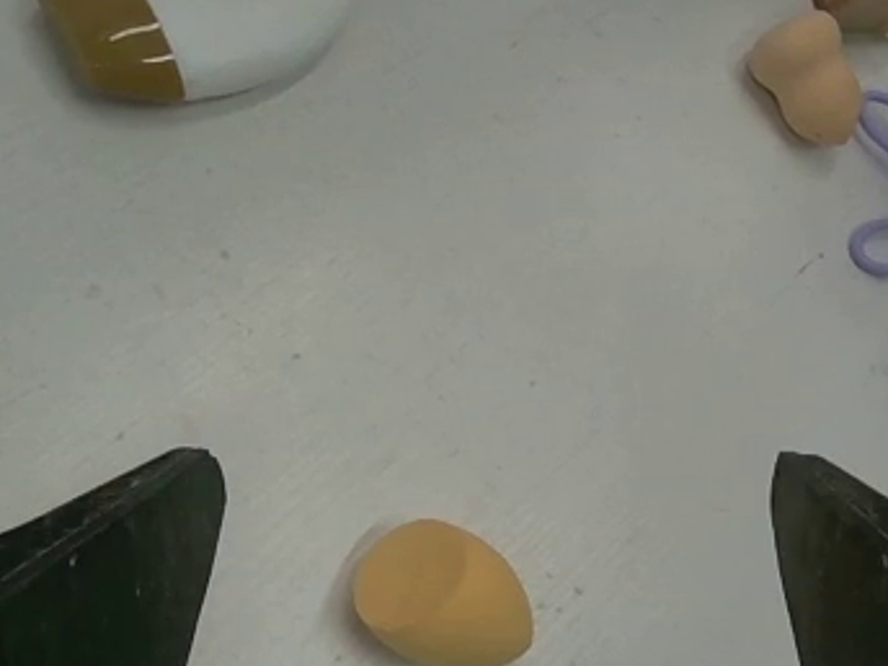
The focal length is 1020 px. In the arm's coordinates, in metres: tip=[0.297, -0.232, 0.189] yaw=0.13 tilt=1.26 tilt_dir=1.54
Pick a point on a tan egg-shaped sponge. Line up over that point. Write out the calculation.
Tan egg-shaped sponge: pixel (440, 597)
Going straight down, the gripper lands at: (251, 591)
Offset right in the picture ≈ 0.045 m
Offset up in the picture ≈ -0.003 m
Picture right, in the arm's axes = (cos(yaw), sin(yaw)) = (cos(0.13), sin(0.13)) = (0.992, 0.130)
Picture up, in the arm's axes = (-sin(yaw), cos(yaw)) = (-0.130, 0.992)
Move = offset right × picture right + offset up × picture up = 0.045 × (0.992, 0.130) + (-0.003) × (-0.130, 0.992) = (0.045, 0.003) m
New position = tip + move = (0.297, -0.232) + (0.045, 0.003) = (0.342, -0.229) m
Distance to move = √(0.045² + 0.003²) = 0.045 m
Lined up to begin with (within 0.02 m)? 0.045 ≥ 0.02, so no
